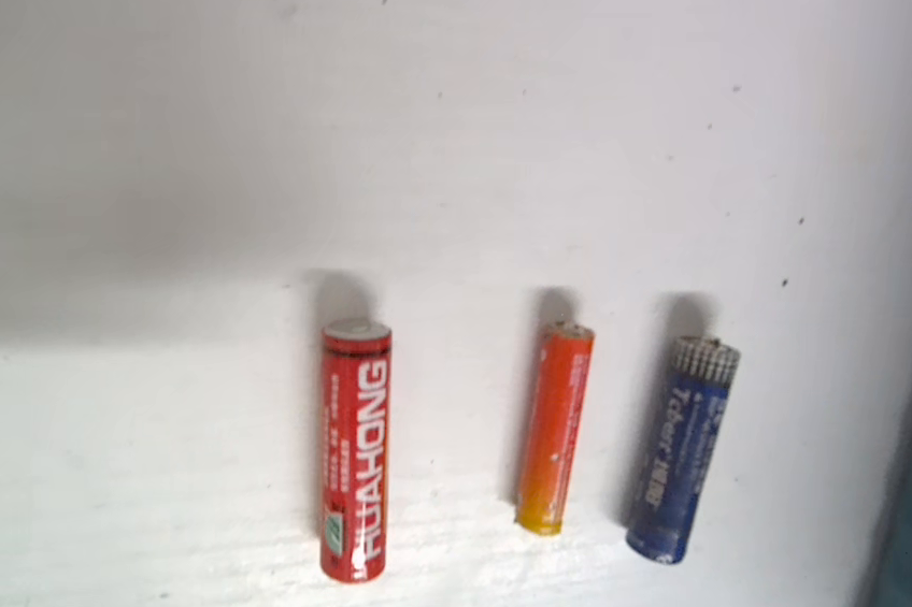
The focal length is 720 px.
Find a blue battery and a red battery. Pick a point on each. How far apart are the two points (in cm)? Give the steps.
Blue battery: pixel (683, 447), depth ≈ 15.6 cm
Red battery: pixel (354, 451), depth ≈ 14.0 cm
Offset across the image ≈ 7.0 cm
Depth offset = 15.6 − 14.0 = 1.6 cm
Total distance = √(offset across the image² + depth offset²) = √(7.0² + 1.6²) = 7.2 cm
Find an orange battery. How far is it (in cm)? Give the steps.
Position in the image: (553, 429)
Opposite edges: (537, 533), (570, 321)
Size in the image = √((570 − 537)² + (533 − 321)²) = 215 px
Physical size ≈ 4.3 cm
Depth = focal length × physical size ÷ size in the image = 720 × 4.3 ÷ 215 = 14.4 cm
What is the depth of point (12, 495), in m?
0.133
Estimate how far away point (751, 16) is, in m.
0.148
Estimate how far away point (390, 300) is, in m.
0.143
